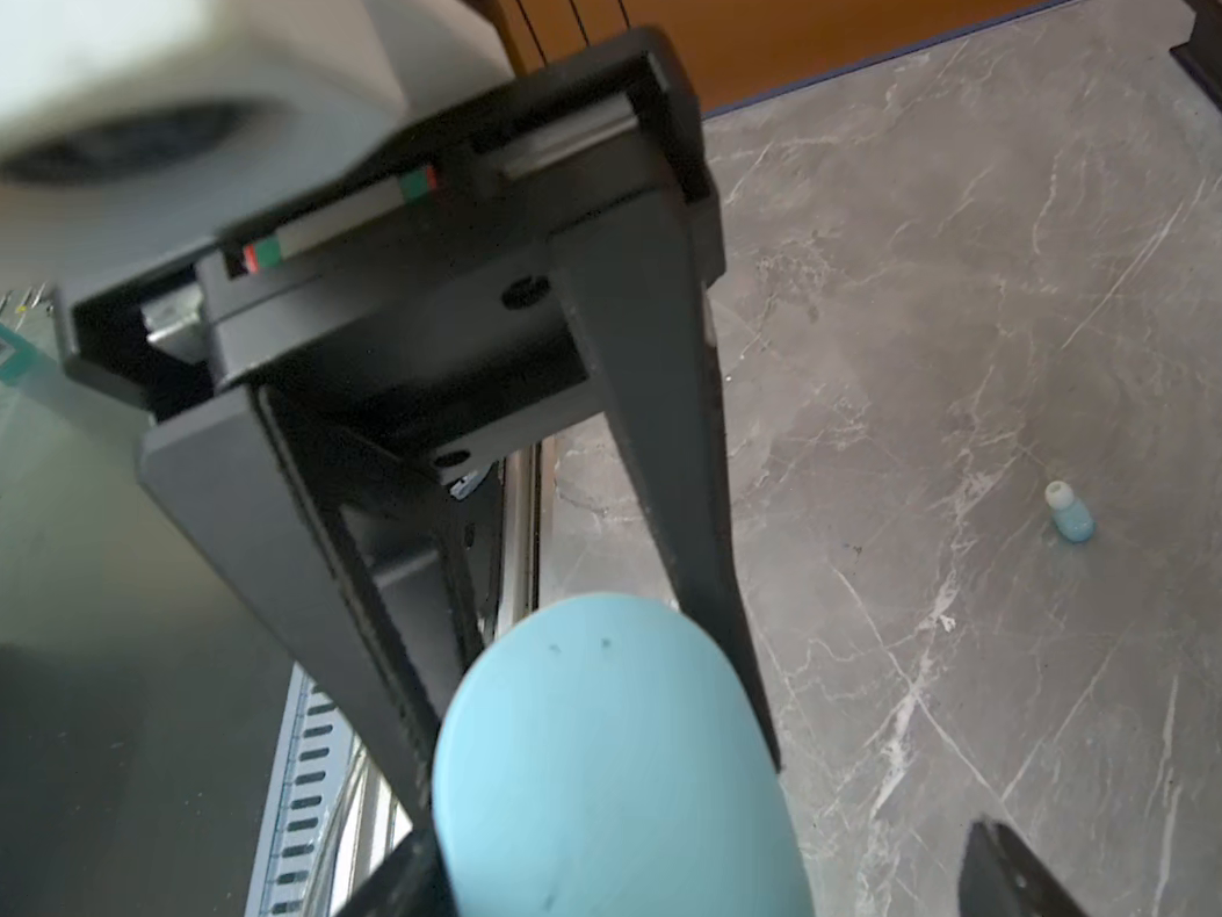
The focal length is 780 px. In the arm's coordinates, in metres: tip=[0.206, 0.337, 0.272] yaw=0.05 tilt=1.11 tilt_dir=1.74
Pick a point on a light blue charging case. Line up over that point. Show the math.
Light blue charging case: pixel (619, 863)
Spot straight below the gripper: (699, 860)
Error right in the image: about -0.007 m
Error up in the image: about -0.002 m
Image right, in the arm's axes = (cos(yaw), sin(yaw)) = (cos(0.05), sin(0.05)) = (0.999, 0.050)
Image up, in the arm's axes = (-sin(yaw), cos(yaw)) = (-0.050, 0.999)
Move = error right * image right + error up * image up = -0.007 * (0.999, 0.050) + (-0.002) * (-0.050, 0.999) = (-0.007, -0.002) m
Goal = tip + move = (0.206, 0.337) + (-0.007, -0.002) = (0.199, 0.335) m
Length of the move = sqrt((-0.007)^2 + (-0.002)^2) = 0.007 m
Lined up before moving (within 0.02 m)? 0.007 < 0.02, so yes
